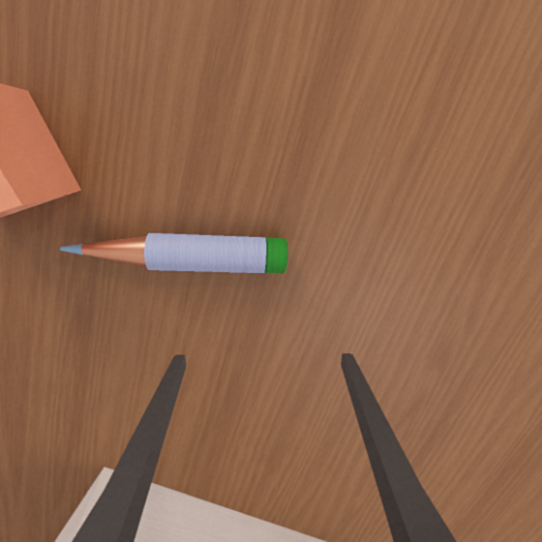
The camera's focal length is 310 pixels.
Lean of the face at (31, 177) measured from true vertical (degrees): 0
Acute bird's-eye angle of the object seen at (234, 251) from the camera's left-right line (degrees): 4
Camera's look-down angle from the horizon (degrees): 68
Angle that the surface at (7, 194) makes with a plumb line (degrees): 88
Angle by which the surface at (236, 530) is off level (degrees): 90
